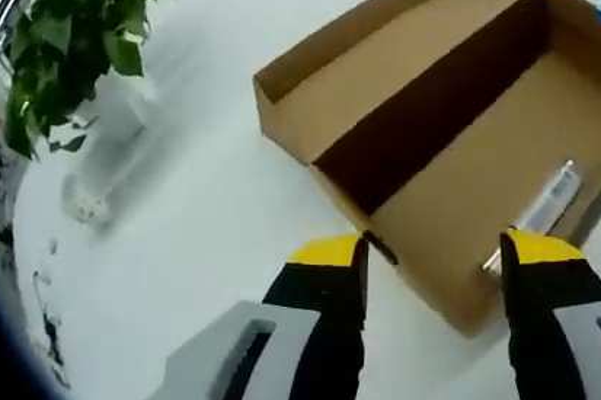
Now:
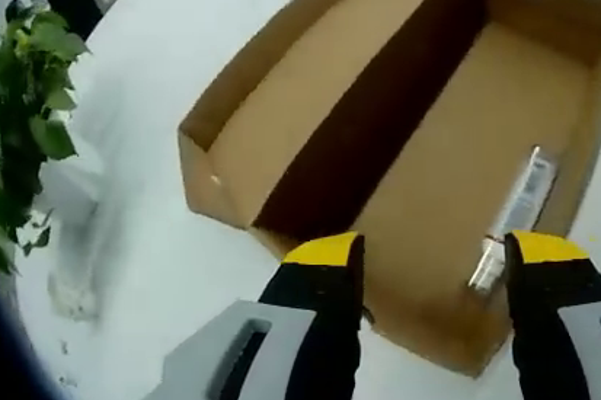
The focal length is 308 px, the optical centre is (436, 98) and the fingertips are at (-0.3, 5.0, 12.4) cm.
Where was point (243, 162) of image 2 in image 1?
[308, 118]
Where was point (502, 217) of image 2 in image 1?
[528, 213]
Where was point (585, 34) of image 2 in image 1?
out of view
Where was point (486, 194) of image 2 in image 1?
[517, 193]
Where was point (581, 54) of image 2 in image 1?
out of view
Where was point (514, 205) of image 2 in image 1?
[540, 205]
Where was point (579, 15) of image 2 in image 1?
out of view
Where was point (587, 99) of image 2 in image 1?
out of view
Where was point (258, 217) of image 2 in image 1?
[317, 160]
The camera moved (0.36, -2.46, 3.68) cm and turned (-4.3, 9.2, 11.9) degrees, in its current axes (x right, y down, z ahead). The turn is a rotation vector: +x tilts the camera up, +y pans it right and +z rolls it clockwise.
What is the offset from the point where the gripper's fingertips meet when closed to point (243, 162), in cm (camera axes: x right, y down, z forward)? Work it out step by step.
Match in image 1: (308, 118)
Lens distortion: too large to triangulate
Estimated depth ~ 19.1 cm
Right of the camera ~ -14.2 cm
Down from the camera ~ 4.7 cm
From the fingertips = (right, down, depth) - fingertips = (-14.2, 4.7, 19.1) - (-0.3, 5.0, 12.4) = (-13.9, -0.3, 6.7) cm
If I closed now, would that point be between the fingertips? no
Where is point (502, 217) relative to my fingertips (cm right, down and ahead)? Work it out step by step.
Match in image 1: (528, 213)
Lens distortion: noticeable, but triangulation still works here
Without the rotation = (528, 213) rotated by (4.3, -9.2, -11.9) degrees = (493, 169)
Disparity in y = 169 - 217 = -48 px
Pixels from centre = 169 - 98 = 71 px
Depth = (focal length * move down - pixels from centre * move ahead) / disparity = (308 * (-2.46) - 71 * 3.68) / (-48) = (-757.68 - 261.28) / (-48) = -1018.96 / (-48) = 21.2 cm
Right of the camera ~ 4.9 cm
Down from the camera ~ 8.8 cm
From the fingertips = (right, down, depth) - fingertips = (4.9, 8.8, 21.2) - (-0.3, 5.0, 12.4) = (5.2, 3.8, 8.8) cm
If I closed now, would that point be between the fingertips? no
